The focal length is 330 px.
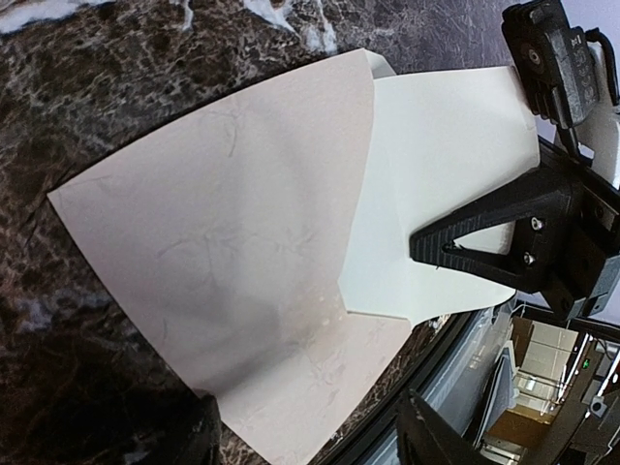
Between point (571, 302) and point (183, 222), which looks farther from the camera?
point (571, 302)

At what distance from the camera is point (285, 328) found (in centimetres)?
10.9

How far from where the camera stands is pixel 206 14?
0.229 feet

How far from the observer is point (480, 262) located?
14.9 centimetres

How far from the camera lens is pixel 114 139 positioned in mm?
62

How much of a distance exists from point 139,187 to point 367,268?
0.321 feet

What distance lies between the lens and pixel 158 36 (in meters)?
0.063

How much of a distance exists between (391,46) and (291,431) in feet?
0.569

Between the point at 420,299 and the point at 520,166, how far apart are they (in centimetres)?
8.9

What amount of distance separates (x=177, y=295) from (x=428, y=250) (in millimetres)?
116

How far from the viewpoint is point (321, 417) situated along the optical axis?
5.39 inches

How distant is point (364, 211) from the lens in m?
0.129

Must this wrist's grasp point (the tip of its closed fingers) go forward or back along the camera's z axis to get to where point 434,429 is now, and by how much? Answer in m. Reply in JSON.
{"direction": "back", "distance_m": 0.028}

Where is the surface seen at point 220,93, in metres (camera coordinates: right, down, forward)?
(-0.021, -0.036, 0.078)

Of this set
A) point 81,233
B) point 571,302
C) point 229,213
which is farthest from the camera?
point 571,302

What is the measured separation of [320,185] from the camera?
0.358 feet

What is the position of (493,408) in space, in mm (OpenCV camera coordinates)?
(475, 432, 650)

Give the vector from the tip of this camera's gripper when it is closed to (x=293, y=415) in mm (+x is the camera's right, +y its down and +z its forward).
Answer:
(-6, 20, 30)

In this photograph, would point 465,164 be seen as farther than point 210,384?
Yes

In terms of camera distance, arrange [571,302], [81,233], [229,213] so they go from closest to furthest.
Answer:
1. [81,233]
2. [229,213]
3. [571,302]

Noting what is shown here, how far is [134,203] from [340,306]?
8.8 centimetres

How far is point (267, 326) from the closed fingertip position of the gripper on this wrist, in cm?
3.0

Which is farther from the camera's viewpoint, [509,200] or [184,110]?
[509,200]

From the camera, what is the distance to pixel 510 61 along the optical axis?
13.03 inches

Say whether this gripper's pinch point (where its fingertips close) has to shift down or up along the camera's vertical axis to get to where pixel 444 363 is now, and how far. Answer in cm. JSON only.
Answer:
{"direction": "down", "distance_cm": 6.6}

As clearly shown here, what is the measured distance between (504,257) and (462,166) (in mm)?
59

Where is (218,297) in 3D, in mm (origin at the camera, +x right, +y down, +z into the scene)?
(-23, 18, 88)
